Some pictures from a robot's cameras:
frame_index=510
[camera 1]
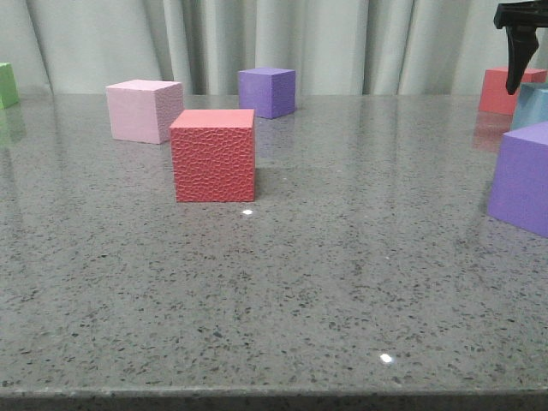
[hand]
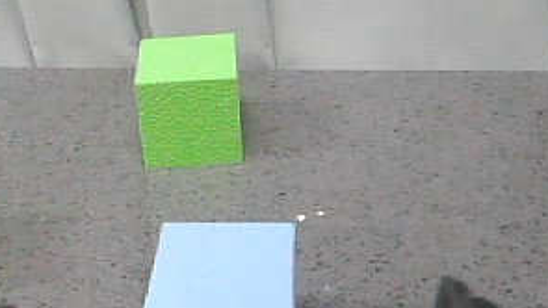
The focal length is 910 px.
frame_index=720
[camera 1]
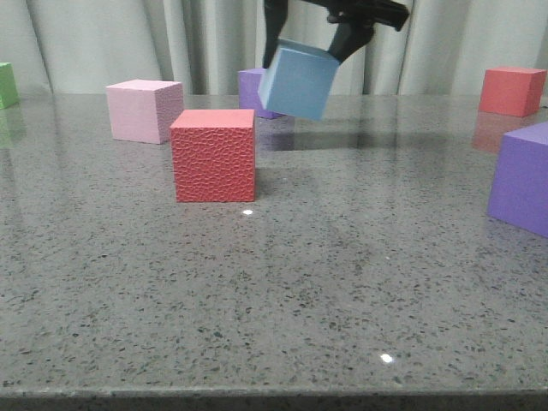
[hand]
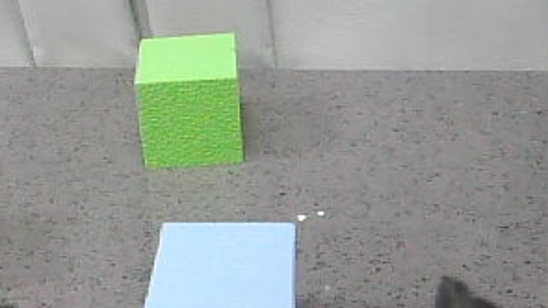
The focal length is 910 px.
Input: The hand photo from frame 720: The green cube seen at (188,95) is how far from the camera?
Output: Around 53.0 cm
